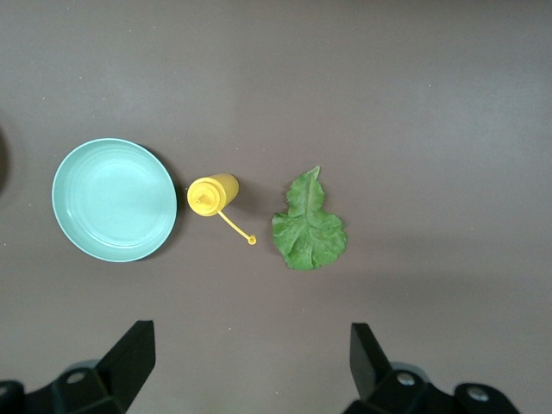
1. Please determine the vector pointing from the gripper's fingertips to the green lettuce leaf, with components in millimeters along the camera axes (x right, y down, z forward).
62, -16, 384
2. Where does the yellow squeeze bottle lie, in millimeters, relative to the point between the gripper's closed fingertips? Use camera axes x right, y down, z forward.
-68, -77, 231
